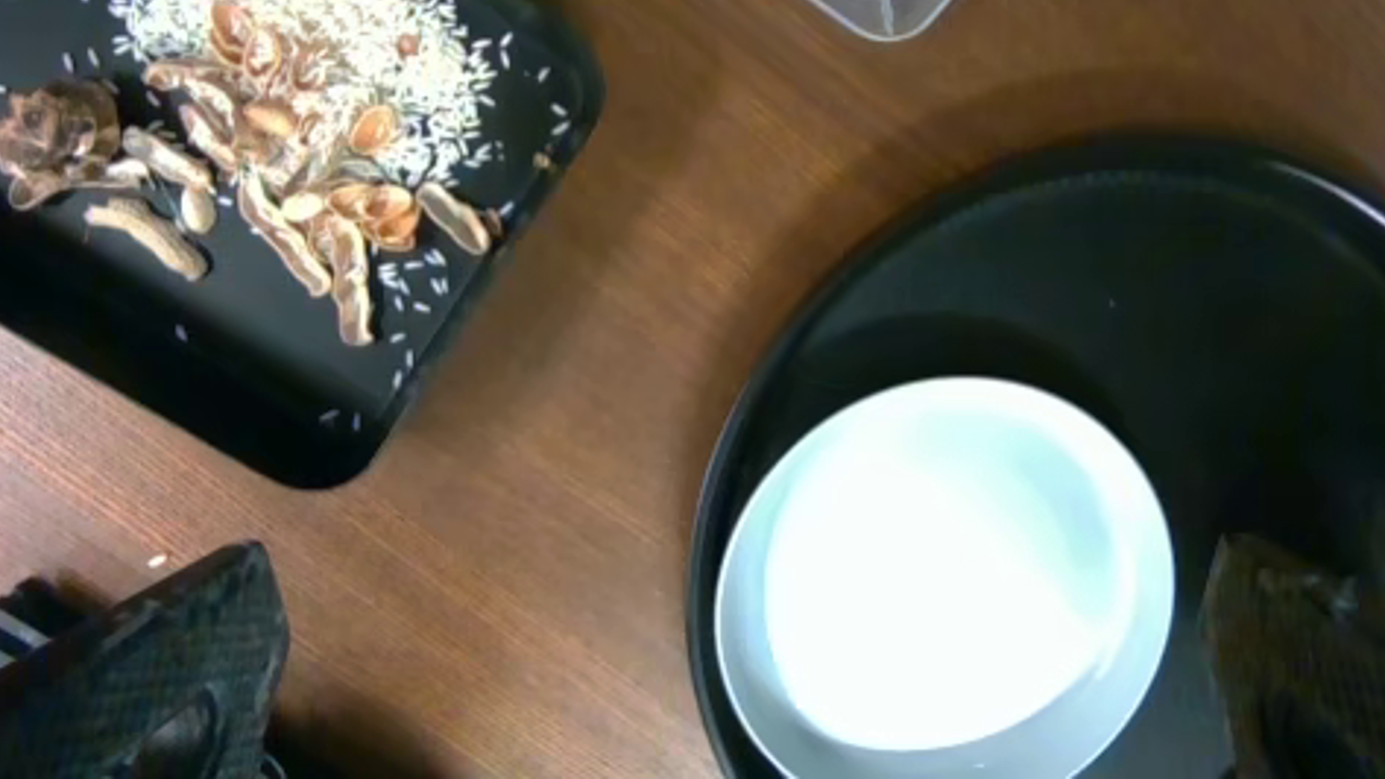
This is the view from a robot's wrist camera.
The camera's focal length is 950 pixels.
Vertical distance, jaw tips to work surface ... 10.9 inches
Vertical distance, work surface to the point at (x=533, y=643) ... 0.0 inches
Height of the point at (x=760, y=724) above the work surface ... 0.6 inches
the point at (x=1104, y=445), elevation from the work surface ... 0.8 inches
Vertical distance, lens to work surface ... 14.5 inches
